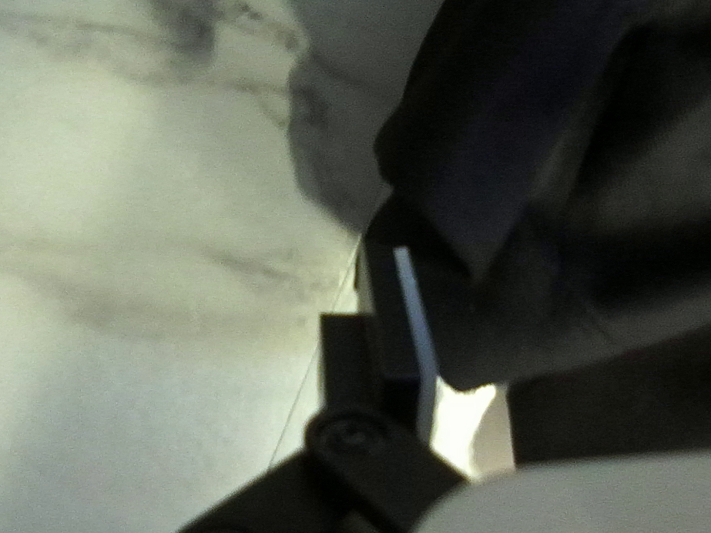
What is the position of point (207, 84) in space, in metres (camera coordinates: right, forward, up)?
(-0.037, 0.204, 0.045)

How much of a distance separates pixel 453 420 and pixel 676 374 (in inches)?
2.44

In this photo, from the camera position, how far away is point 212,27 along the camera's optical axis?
0.199 metres

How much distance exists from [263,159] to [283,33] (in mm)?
31

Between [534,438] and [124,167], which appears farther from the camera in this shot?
[534,438]

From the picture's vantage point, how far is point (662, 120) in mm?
196

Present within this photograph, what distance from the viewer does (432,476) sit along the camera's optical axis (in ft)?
0.315

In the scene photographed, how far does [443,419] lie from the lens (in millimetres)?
247

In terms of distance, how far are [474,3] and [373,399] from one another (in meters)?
0.082

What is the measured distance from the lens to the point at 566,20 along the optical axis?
15.1 centimetres

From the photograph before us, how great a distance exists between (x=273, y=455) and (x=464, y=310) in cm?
8.6

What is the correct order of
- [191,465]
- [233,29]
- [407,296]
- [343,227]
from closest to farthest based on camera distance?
[407,296], [233,29], [343,227], [191,465]

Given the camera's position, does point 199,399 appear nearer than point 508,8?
No

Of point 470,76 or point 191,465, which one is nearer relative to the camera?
point 470,76

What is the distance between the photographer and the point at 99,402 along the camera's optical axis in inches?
9.27

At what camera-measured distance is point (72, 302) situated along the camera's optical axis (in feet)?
0.732

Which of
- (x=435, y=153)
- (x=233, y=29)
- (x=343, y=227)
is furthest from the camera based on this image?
(x=343, y=227)

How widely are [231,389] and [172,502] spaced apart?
0.045 metres

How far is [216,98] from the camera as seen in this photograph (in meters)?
0.206

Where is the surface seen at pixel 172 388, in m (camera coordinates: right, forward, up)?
(-0.053, 0.236, -0.035)

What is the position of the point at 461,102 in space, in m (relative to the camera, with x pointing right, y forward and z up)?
(0.018, 0.150, 0.029)

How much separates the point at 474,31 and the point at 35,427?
0.553 feet

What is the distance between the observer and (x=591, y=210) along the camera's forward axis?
207mm
